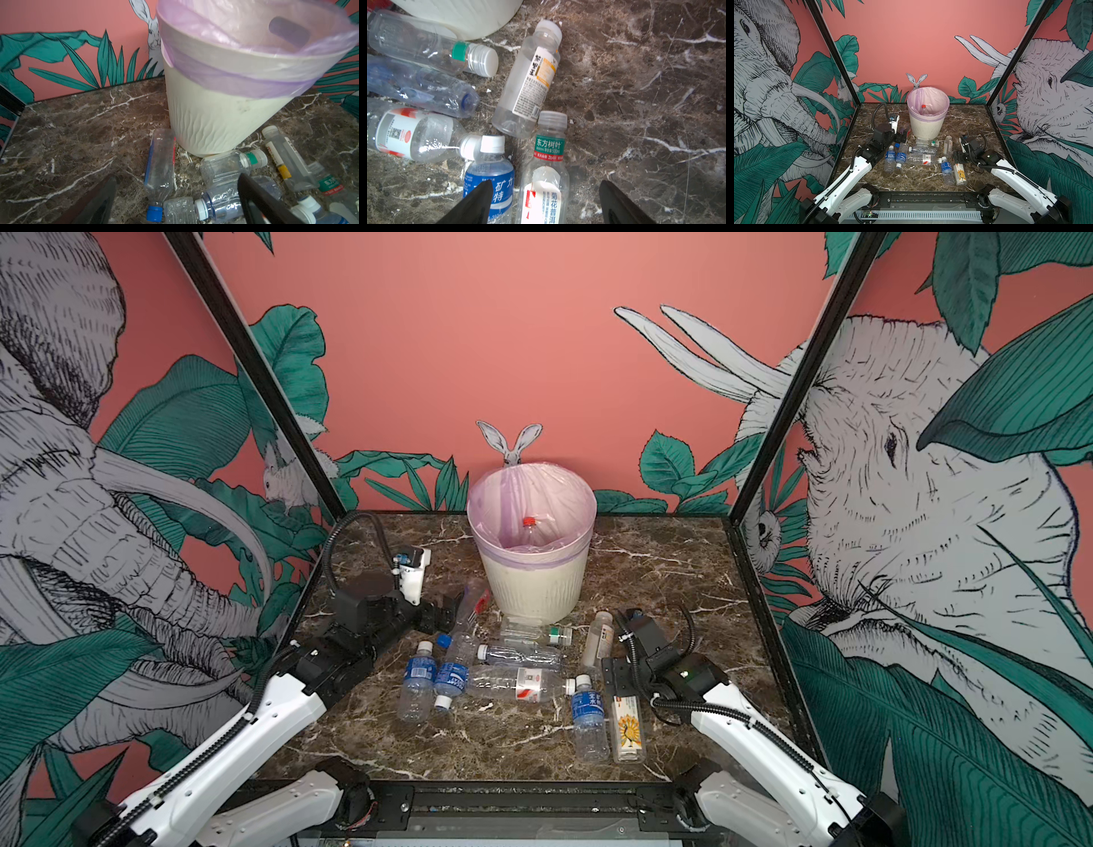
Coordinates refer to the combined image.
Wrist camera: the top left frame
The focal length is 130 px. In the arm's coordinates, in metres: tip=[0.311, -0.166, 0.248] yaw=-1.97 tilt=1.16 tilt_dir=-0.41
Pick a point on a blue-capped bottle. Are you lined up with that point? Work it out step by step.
Blue-capped bottle: pixel (158, 170)
Where the gripper would land if lowered straight down: (170, 205)
Error right in the picture ≈ -0.027 m
Error up in the picture ≈ 0.057 m
Picture right, in the arm's axes = (cos(yaw), sin(yaw)) = (cos(-1.97), sin(-1.97)) = (-0.389, -0.921)
Picture up, in the arm's axes = (-sin(yaw), cos(yaw)) = (0.921, -0.389)
Move = error right × picture right + error up × picture up = -0.027 × (-0.389, -0.921) + 0.057 × (0.921, -0.389) = (0.063, 0.003) m
Target = tip + move = (0.311, -0.166) + (0.063, 0.003) = (0.374, -0.163) m
Distance to move = √(0.063² + 0.003²) = 0.063 m
Lined up (within 0.02 m)? 0.063 ≥ 0.02, so no
